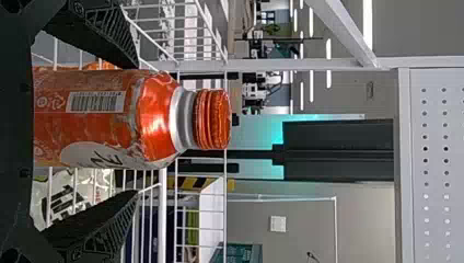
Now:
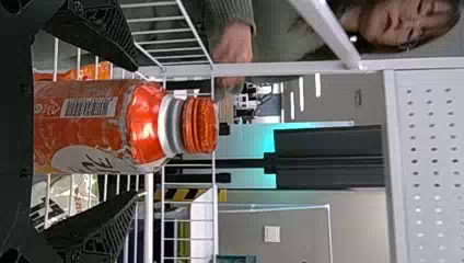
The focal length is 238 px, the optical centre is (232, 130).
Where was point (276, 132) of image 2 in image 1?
[285, 123]
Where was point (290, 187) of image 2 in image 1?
[298, 179]
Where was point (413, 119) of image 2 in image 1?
[426, 119]
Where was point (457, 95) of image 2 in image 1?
out of view
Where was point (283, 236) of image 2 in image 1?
[289, 226]
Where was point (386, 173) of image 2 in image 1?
[396, 171]
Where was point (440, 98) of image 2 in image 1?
[455, 97]
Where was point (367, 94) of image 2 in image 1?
[379, 86]
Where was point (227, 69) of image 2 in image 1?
[240, 65]
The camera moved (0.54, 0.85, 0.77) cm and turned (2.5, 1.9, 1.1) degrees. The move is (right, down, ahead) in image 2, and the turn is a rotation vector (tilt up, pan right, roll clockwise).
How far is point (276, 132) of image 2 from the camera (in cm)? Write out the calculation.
Match in image 1: (285, 123)
Lens distortion: small
With the camera's turn undone = (285, 123) rotated by (-2.5, -1.9, -1.1) degrees = (277, 132)
Disparity in x = 277 - 276 = 1 px, too small to triangulate
Depth ~ 131.7 cm
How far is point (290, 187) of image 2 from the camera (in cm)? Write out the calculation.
Match in image 1: (298, 179)
Lens distortion: small
With the camera's turn undone = (298, 179) rotated by (-2.5, -1.9, -1.1) degrees = (291, 188)
Disparity in x = 291 - 290 = 1 px, too small to triangulate
Depth ~ 127.2 cm
